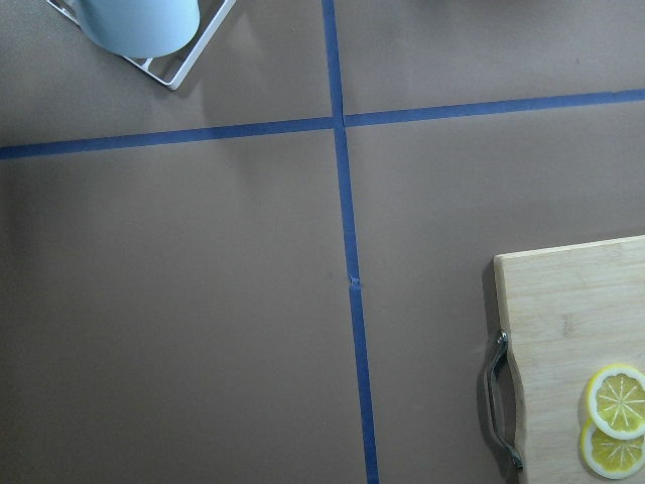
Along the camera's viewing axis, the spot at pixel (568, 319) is 0.378 metres out.
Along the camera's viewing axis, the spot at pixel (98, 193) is 0.383 metres out.
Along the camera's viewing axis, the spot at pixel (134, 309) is 0.386 metres out.
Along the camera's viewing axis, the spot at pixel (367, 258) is 0.390 metres out.
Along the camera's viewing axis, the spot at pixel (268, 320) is 0.389 metres out.
